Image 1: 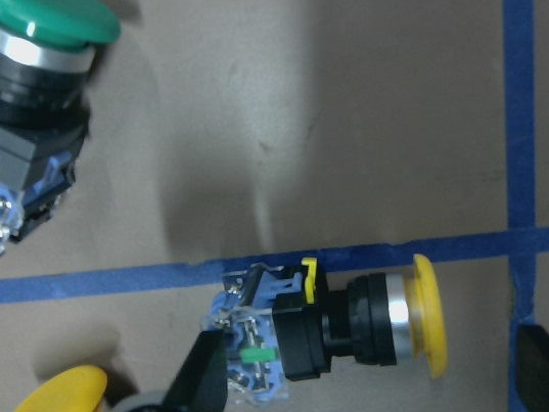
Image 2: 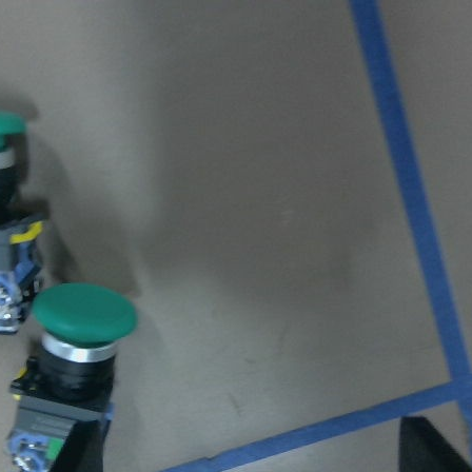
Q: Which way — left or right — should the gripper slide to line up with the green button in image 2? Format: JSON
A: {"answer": "left"}
